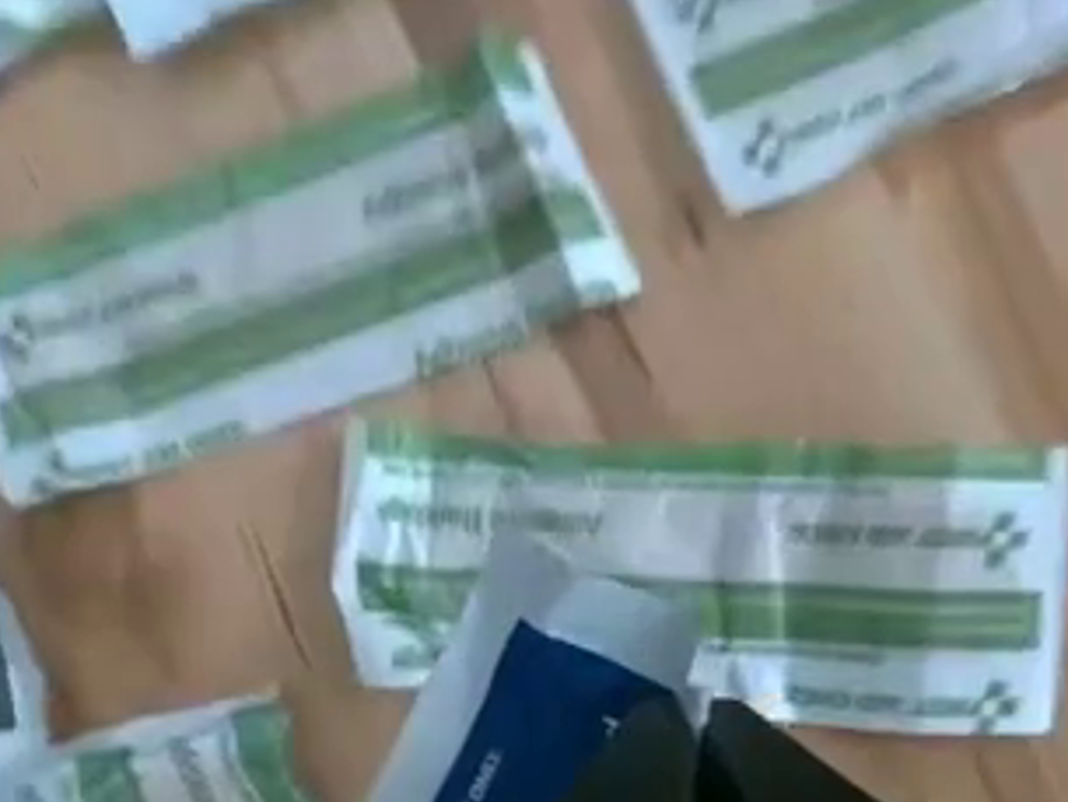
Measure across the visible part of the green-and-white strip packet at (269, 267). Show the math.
Real size ≈ 3.4 cm
Edge pixels: (226, 165), (329, 407)
Size in pixels = √((329 − 226)² + (407 − 165)²) = 263 px
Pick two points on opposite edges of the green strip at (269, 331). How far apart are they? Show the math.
Real size ≈ 8.0 cm
Edge pixels: (5, 432), (594, 208)
Size in pixels = √((594 − 5)² + (432 − 208)²) = 630 px
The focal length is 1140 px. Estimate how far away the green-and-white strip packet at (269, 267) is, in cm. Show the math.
Depth = focal length × real size / size in pixels = 1140 × 3.4 / 263 = 14.7 cm
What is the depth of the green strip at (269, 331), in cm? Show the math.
Depth = focal length × real size / size in pixels = 1140 × 8.0 / 630 = 14.5 cm
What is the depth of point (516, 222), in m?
0.139
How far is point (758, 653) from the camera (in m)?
0.136
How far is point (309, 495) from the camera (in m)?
0.142
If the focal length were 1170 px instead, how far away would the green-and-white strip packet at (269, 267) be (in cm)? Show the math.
Depth = focal length × real size / size in pixels = 1170 × 3.4 / 263 = 15.1 cm
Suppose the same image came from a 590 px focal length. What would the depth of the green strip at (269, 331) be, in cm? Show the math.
Depth = focal length × real size / size in pixels = 590 × 8.0 / 630 = 7.5 cm
